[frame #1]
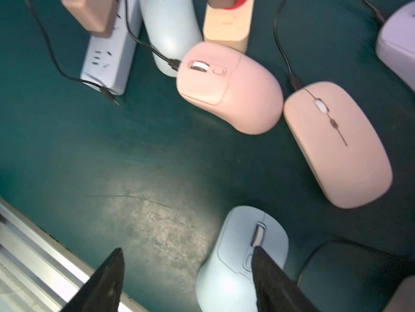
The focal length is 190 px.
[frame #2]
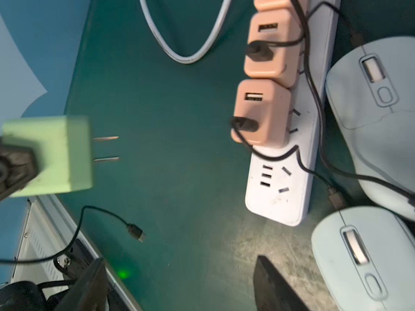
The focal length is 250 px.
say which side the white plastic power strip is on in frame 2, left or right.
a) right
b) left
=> a
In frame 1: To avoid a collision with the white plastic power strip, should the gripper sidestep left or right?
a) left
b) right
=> b
